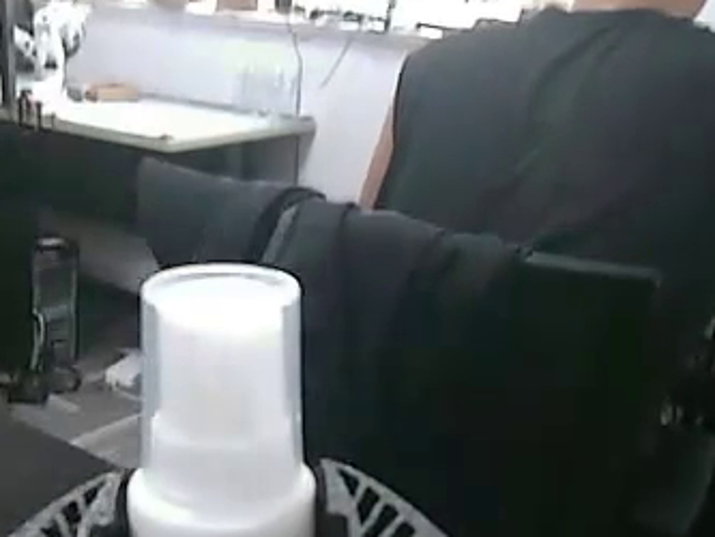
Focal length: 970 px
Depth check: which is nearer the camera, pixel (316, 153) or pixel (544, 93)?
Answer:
Pixel (544, 93)
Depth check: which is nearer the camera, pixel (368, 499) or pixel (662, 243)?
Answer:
Pixel (368, 499)
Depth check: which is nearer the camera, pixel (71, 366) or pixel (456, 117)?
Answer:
Pixel (456, 117)
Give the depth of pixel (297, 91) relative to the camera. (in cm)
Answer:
Roughly 269.0 centimetres
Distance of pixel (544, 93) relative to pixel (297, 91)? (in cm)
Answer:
Roughly 188.9 centimetres
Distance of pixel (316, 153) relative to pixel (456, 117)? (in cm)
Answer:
Roughly 183.6 centimetres
